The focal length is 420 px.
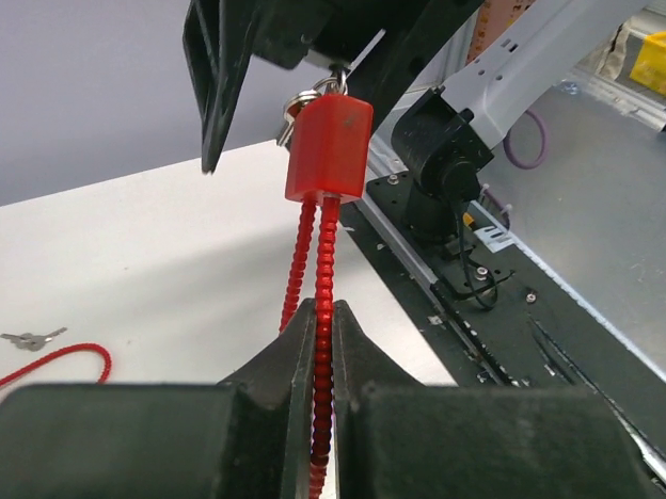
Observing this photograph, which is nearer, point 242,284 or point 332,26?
point 332,26

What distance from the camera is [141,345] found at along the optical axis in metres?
0.38

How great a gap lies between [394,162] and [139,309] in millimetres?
368

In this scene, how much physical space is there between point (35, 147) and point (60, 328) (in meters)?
0.28

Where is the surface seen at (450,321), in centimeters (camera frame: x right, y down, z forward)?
(11.9, 7.3, 41.8)

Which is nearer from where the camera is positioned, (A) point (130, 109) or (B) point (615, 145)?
(A) point (130, 109)

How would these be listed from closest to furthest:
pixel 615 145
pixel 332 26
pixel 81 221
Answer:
pixel 332 26
pixel 81 221
pixel 615 145

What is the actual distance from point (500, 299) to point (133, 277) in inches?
14.79

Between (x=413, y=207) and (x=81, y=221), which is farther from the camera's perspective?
(x=81, y=221)

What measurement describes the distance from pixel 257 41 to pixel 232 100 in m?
0.06

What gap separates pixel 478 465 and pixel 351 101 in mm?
115

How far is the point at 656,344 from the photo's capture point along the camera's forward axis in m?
0.38

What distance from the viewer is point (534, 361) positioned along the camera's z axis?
37.0 cm

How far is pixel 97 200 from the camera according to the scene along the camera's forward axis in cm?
51.2

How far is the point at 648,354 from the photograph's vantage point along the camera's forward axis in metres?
0.38

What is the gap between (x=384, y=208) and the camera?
1.646 ft

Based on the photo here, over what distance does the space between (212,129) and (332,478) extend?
0.857 feet

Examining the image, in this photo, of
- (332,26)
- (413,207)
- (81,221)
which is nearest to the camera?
(332,26)

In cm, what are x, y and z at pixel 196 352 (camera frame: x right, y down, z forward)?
(-12.3, 9.3, 37.2)

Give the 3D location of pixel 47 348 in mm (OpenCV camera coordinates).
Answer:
(-259, 90, 371)

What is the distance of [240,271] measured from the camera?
0.44 meters

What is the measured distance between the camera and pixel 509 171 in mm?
567

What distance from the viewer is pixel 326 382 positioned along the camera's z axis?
0.359 ft
